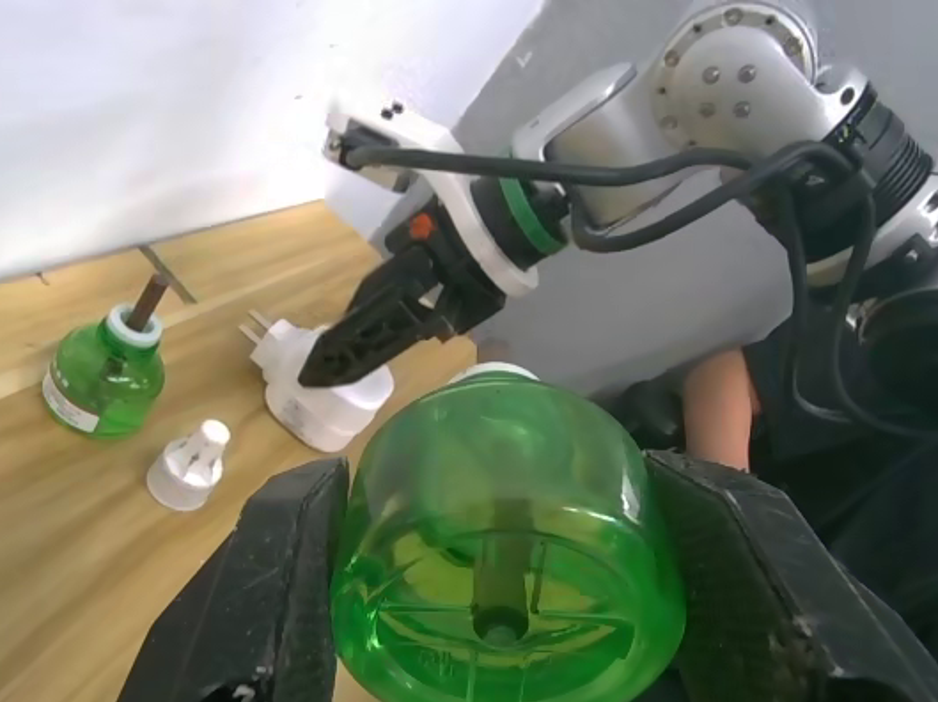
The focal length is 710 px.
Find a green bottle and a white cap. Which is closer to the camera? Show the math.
Green bottle: pixel (506, 589), depth ≈ 8.2 cm
White cap: pixel (187, 468), depth ≈ 30.0 cm
Compare the depths: 8.2 < 30.0
Closer to the camera: green bottle
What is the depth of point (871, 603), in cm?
6.3
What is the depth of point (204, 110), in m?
0.358
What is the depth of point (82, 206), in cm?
33.9
